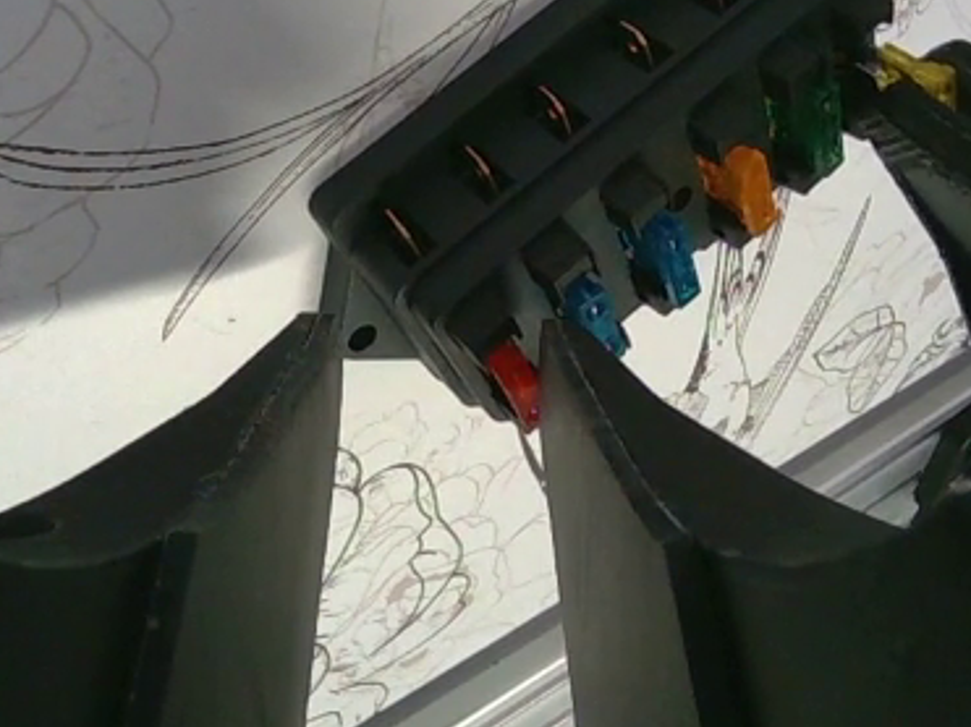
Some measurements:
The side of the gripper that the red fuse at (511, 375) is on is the right.
